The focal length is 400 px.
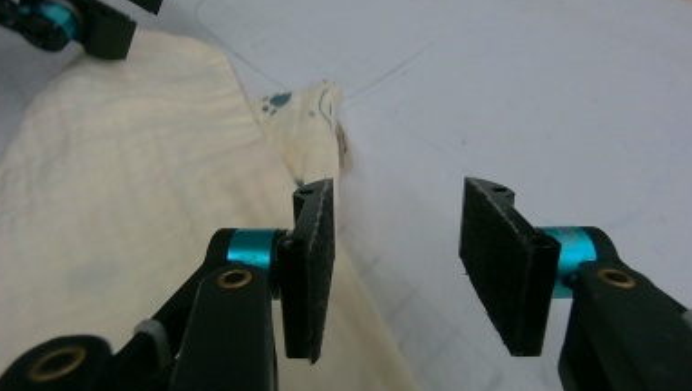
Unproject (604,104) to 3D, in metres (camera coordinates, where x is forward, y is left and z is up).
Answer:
(0.194, -0.131, 0.046)

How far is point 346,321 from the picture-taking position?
0.141 metres

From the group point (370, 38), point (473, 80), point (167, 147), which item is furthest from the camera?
point (370, 38)

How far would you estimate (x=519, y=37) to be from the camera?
8.95 inches

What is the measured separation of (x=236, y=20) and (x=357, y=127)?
122mm

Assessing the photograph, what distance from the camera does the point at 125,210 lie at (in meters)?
0.171

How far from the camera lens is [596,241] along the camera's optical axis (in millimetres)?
73

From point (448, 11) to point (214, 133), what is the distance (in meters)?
0.162

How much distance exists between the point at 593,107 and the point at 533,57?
45mm

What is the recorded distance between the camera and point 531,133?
7.33 inches

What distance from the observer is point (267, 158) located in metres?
0.183

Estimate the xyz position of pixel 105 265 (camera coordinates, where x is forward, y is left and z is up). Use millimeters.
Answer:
(155, 93, -27)

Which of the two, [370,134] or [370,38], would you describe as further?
[370,38]

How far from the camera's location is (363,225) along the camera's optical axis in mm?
163

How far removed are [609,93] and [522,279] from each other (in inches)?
7.01

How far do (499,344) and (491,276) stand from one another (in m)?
0.063

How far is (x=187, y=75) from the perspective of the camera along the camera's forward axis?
21.5 centimetres

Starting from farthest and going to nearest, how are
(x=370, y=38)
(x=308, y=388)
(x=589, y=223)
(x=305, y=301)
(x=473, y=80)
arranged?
(x=370, y=38), (x=473, y=80), (x=589, y=223), (x=308, y=388), (x=305, y=301)

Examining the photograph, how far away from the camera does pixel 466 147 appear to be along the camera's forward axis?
0.183 meters

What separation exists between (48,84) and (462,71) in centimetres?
21.9

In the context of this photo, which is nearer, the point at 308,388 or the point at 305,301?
the point at 305,301

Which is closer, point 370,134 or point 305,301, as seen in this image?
point 305,301

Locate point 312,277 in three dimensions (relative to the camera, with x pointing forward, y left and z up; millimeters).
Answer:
(75, 6, -16)
